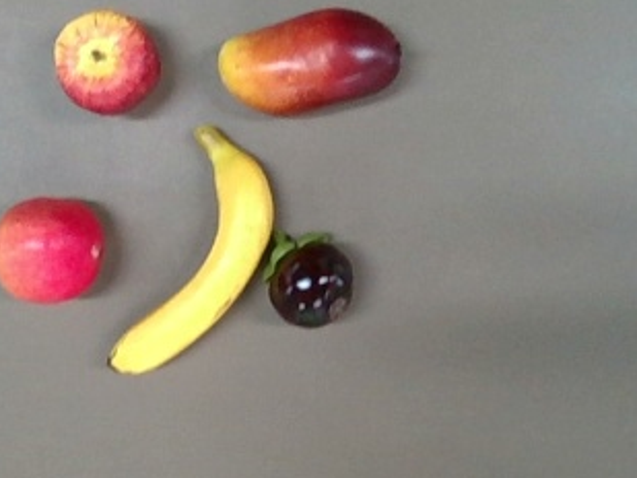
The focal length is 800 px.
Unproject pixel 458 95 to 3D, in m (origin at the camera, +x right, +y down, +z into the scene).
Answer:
(0.097, -0.101, 0.582)

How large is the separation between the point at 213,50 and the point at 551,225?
0.273 metres

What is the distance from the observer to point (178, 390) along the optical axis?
605mm

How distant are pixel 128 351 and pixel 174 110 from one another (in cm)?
18.0

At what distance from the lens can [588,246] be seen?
0.594 meters

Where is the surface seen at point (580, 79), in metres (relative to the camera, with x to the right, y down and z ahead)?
(0.180, -0.111, 0.581)

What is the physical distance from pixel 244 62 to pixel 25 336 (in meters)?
0.271

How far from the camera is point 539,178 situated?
0.589 meters

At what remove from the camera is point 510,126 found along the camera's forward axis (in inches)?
23.01

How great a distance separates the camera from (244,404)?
606 millimetres

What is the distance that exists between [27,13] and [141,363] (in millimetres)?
273

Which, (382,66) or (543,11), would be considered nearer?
(382,66)

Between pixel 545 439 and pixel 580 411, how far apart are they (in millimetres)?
33

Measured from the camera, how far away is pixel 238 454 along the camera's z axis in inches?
24.04

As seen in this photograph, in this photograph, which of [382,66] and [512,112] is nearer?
[382,66]

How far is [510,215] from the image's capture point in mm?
591

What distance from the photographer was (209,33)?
575mm

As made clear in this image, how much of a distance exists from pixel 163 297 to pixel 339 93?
7.91 inches

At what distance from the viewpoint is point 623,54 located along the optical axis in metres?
0.579

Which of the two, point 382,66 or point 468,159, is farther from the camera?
point 468,159

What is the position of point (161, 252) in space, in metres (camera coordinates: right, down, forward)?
(-0.119, 0.010, 0.593)
